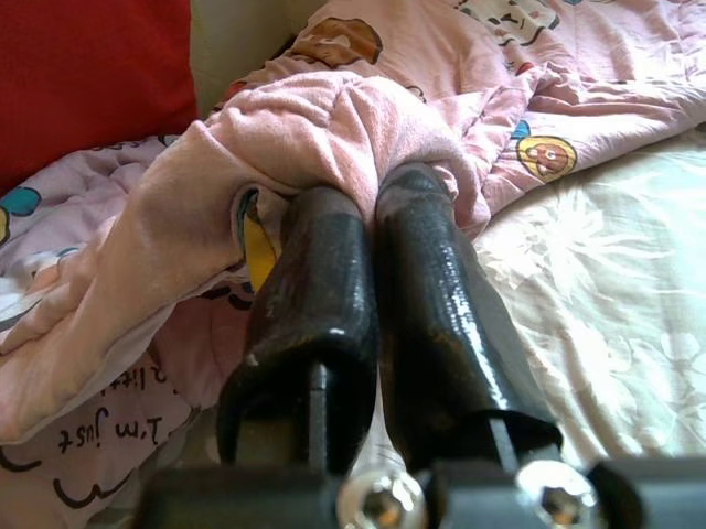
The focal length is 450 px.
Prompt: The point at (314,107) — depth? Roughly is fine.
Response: It's about 9 centimetres away.

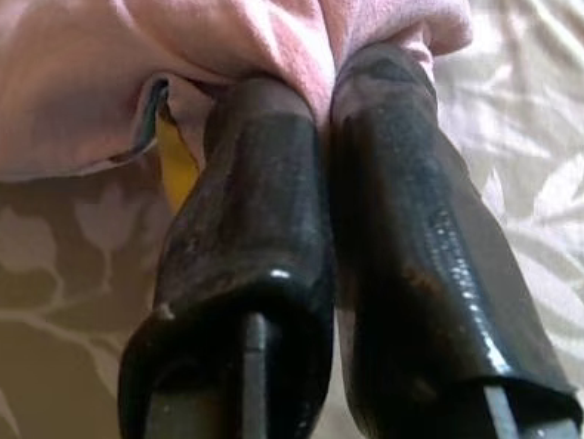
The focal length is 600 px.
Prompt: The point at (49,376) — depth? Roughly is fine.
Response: It's about 23 centimetres away.

